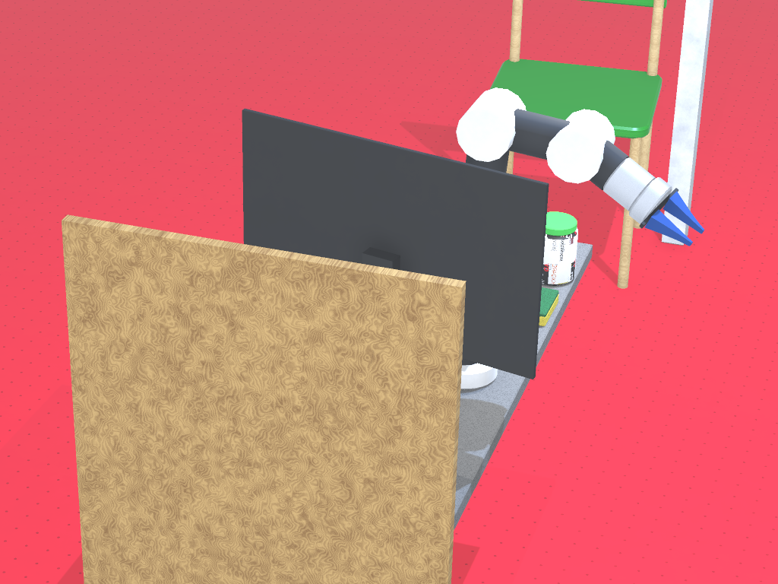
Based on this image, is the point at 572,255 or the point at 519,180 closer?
the point at 519,180

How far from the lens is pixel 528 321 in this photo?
2.889 meters

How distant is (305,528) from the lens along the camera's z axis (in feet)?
9.326

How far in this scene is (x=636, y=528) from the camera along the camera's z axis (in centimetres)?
402.2

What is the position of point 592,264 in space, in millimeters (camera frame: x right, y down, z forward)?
(553, -75, 5127)

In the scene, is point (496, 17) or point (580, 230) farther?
point (496, 17)

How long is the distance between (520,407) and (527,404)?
2.2 cm

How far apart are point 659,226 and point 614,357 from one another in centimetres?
177.0

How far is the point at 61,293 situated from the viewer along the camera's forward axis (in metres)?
4.899

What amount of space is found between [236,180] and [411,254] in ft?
8.740

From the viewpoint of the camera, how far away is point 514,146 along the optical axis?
9.700 ft

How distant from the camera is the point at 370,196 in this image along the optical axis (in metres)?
2.945

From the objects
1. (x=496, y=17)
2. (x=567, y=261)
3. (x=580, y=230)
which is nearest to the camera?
(x=567, y=261)

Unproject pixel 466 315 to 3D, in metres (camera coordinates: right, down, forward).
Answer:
(0.121, 0.036, 2.944)

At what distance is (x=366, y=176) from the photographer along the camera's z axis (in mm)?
2933

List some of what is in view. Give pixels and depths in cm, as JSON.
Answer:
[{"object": "jar", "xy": [560, 249], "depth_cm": 344.9}]

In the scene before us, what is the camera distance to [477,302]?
2.923 meters

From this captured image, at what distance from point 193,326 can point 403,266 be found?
0.392m
